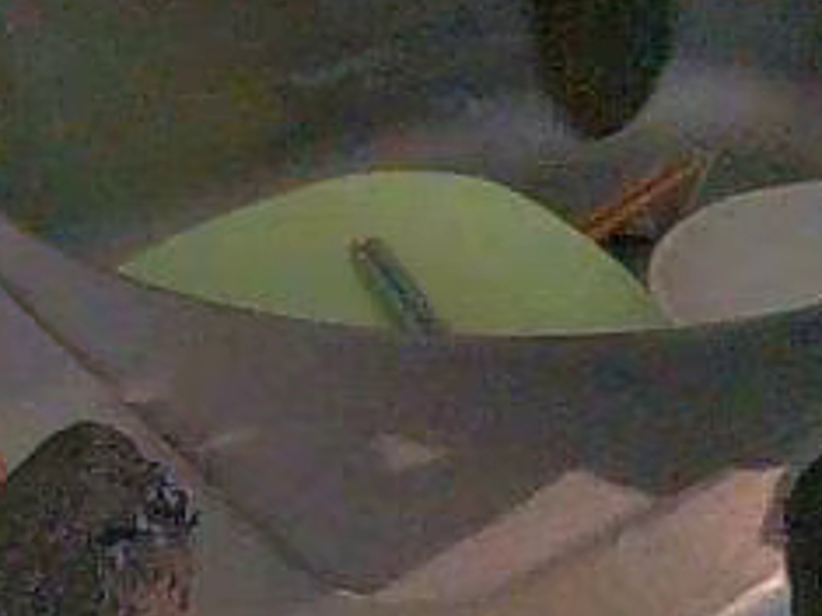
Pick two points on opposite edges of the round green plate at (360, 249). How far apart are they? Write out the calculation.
True span ~ 16.9 cm
Edges: (160, 241), (618, 260)
Apparent span = sqrt((618 - 160)**2 + (260 - 241)**2) = 458 px
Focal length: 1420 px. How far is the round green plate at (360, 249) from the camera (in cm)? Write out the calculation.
Depth = focal length * true span / apparent span = 1420 * 16.9 / 458 = 52.4 cm
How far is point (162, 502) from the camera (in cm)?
10.0
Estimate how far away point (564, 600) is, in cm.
16.0
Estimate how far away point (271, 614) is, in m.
0.159
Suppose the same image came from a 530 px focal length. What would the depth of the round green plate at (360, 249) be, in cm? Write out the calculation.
Depth = focal length * true span / apparent span = 530 * 16.9 / 458 = 19.6 cm
